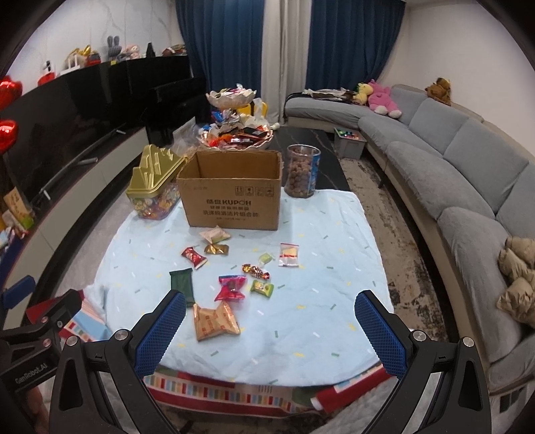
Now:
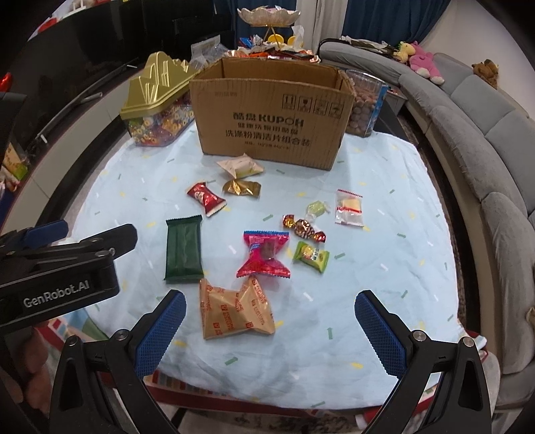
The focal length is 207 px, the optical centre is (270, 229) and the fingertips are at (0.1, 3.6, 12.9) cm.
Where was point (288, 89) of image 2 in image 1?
[237, 183]
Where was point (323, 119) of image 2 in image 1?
[263, 198]
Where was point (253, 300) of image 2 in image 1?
[224, 313]
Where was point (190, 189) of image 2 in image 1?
[182, 252]
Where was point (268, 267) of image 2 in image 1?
[232, 295]
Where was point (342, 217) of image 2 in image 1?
[283, 262]
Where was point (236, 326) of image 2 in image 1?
[215, 328]
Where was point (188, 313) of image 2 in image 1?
[187, 324]
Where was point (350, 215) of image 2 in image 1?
[289, 259]
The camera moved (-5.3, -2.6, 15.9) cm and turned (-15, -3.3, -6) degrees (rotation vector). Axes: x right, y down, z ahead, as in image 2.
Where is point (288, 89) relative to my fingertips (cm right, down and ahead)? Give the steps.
In image 1: (237, 183)
Lens distortion: too large to triangulate
Estimated depth ≈ 21.9 cm
Right of the camera ≈ 2.3 cm
Down from the camera ≈ -17.9 cm
From the fingertips = (right, down, depth) − fingertips = (2.3, -17.9, 21.9) − (0.1, 3.6, 12.9) = (2.2, -21.5, 9.0) cm
Between the fingers? no
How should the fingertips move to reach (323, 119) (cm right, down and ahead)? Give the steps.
In image 1: (263, 198)
Lens distortion: too large to triangulate
Estimated depth ≈ 25.0 cm
Right of the camera ≈ 7.4 cm
Down from the camera ≈ -15.3 cm
From the fingertips = (right, down, depth) − fingertips = (7.4, -15.3, 25.0) − (0.1, 3.6, 12.9) = (7.3, -18.9, 12.1) cm
Between the fingers? no
